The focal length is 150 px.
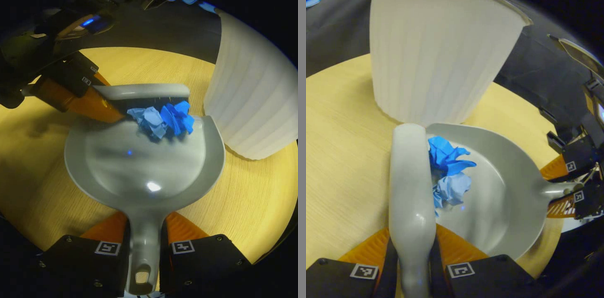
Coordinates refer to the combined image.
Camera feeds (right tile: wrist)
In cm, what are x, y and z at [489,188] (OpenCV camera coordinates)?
(5.5, 6.6, 21.7)

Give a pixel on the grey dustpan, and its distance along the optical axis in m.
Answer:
(500, 189), 0.225 m

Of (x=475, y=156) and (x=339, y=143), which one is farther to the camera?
(x=475, y=156)

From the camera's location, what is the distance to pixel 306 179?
11.8 cm

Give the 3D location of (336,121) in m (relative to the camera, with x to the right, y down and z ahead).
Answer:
(-0.191, -0.056, 0.186)

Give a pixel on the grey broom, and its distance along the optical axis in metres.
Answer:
(410, 184), 0.110 metres

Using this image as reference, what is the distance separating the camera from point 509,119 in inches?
14.97

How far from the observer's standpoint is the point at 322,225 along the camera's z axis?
3.92 inches

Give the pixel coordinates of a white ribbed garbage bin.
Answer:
(435, 52)

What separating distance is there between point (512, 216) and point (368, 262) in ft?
0.665

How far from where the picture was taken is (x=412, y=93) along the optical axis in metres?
0.177

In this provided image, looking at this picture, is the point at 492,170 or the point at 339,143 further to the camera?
the point at 492,170

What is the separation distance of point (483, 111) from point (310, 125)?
36.3 cm

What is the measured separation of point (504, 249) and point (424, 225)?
14.2 cm

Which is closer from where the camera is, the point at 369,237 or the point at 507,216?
the point at 369,237

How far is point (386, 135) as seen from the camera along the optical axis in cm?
20.8

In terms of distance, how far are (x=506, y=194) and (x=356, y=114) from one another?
0.962 feet

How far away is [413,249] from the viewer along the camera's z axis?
84 mm

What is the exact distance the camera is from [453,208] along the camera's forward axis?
175mm

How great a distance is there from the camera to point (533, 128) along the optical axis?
0.420m
